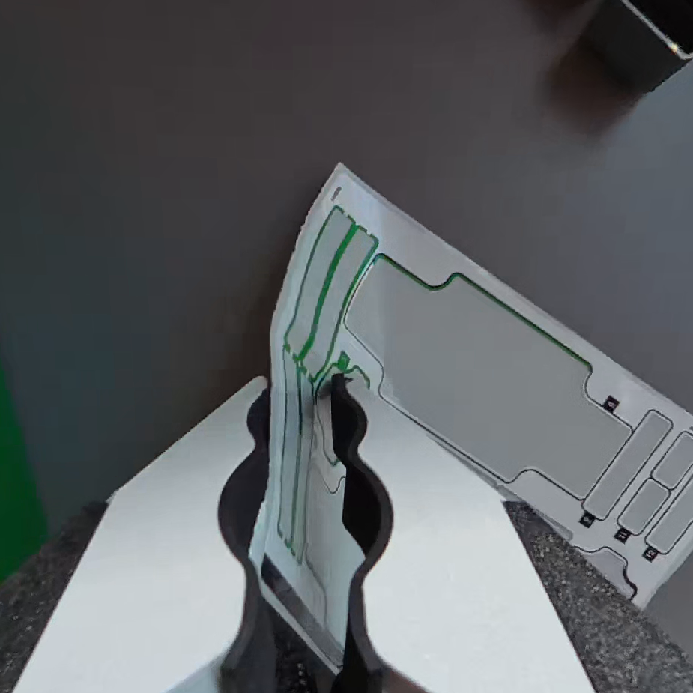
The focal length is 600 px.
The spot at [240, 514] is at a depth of 9.6 centimeters.
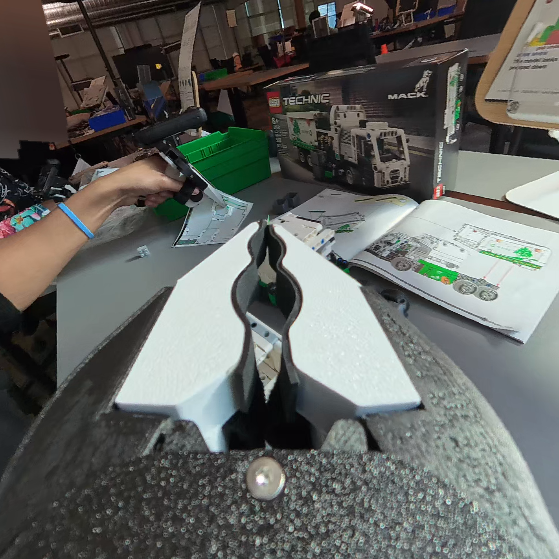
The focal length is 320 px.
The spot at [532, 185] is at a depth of 45.6 centimeters.
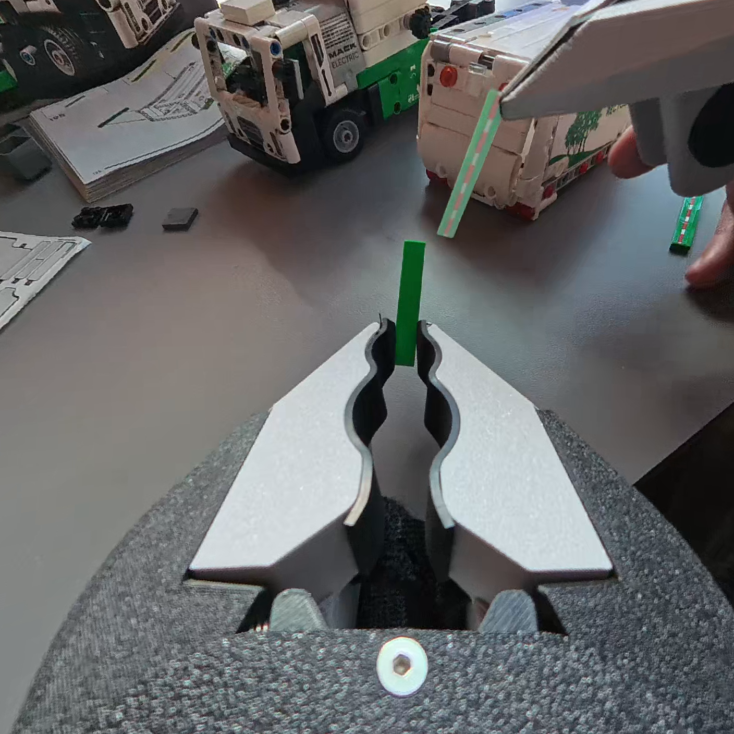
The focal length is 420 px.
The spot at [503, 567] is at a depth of 6.3 centimeters.
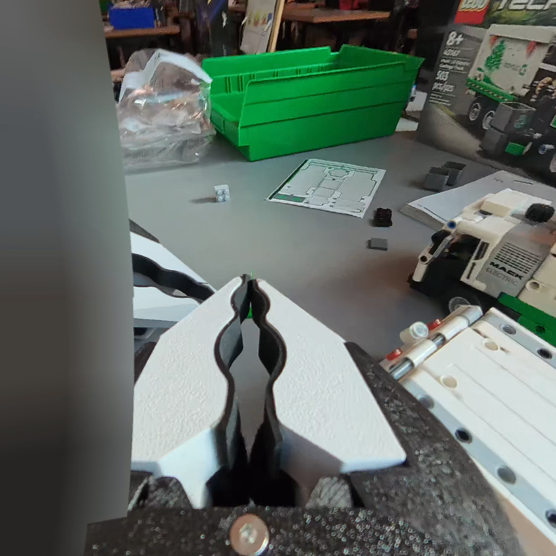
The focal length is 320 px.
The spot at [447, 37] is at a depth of 48.8 centimeters.
